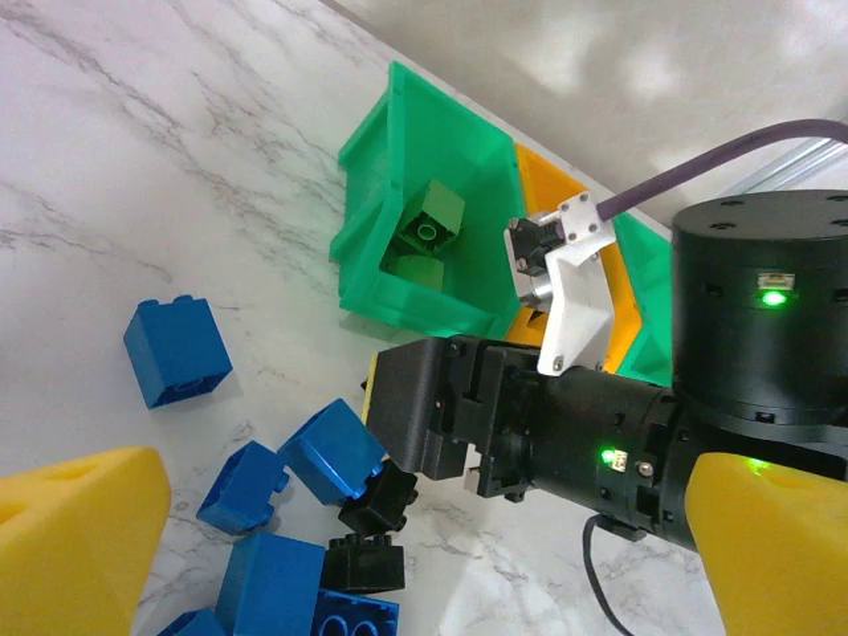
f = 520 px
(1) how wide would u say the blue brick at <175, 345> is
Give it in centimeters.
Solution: 4.1
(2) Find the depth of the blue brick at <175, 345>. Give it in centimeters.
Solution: 23.0
